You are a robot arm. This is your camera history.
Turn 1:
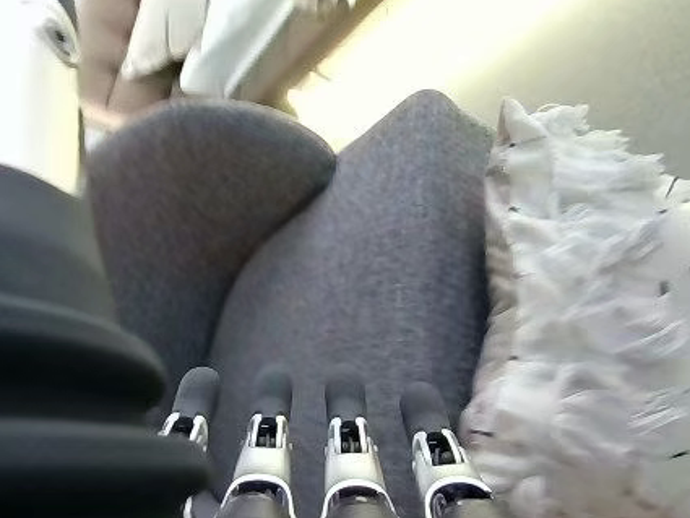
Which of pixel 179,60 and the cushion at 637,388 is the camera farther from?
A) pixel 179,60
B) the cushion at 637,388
A
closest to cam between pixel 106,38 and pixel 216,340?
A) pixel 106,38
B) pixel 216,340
B
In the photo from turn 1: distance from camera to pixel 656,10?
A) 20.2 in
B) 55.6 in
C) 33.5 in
C
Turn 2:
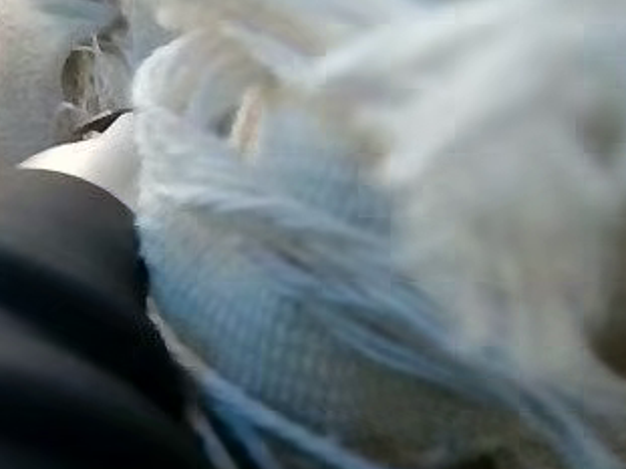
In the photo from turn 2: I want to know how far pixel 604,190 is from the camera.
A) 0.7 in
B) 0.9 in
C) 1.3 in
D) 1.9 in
D
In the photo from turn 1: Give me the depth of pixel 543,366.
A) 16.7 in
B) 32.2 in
A
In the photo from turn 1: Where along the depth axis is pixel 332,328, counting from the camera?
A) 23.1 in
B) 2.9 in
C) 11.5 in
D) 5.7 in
A
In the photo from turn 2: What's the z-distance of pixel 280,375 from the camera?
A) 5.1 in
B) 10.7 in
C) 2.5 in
C
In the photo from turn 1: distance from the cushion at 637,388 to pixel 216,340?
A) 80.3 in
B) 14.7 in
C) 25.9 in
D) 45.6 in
C
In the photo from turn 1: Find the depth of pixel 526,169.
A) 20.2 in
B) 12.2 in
A
